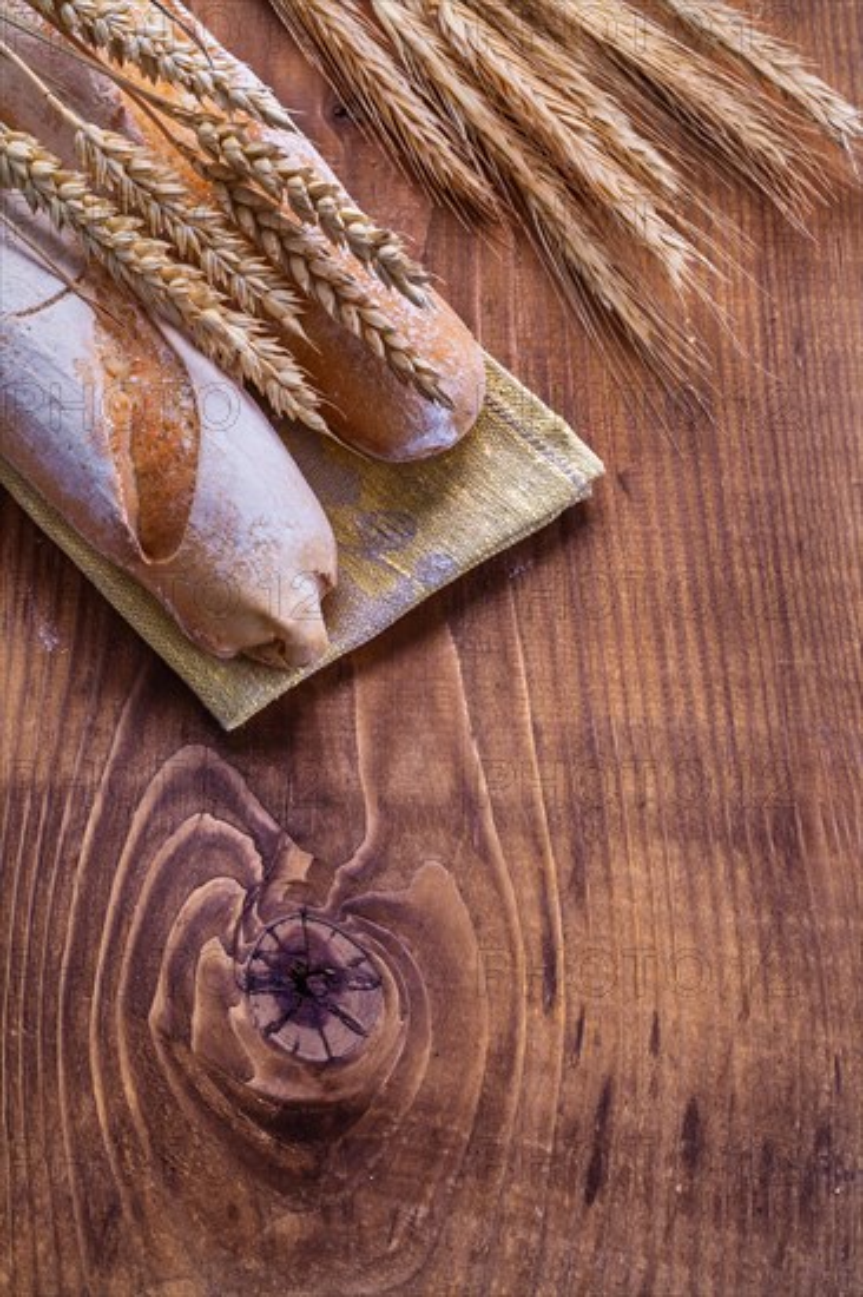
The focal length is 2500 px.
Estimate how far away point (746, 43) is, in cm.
68.0
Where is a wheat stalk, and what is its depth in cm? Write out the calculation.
Position in the image: (307, 199)
Edges: (178, 109), (427, 300)
Apparent size = √((427 - 178)² + (300 - 109)²) = 314 px
True size ≈ 7.4 cm
Distance from the camera = focal length × true size / apparent size = 2500 × 7.4 / 314 = 58.9 cm
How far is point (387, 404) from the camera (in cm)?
62.7
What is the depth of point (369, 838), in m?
0.628
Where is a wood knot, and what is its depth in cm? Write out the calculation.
Position in the image: (312, 989)
Edges: (274, 923), (352, 1055)
Apparent size = √((352 - 274)² + (1055 - 923)²) = 153 px
True size ≈ 3.8 cm
Distance from the camera = focal length × true size / apparent size = 2500 × 3.8 / 153 = 62.1 cm
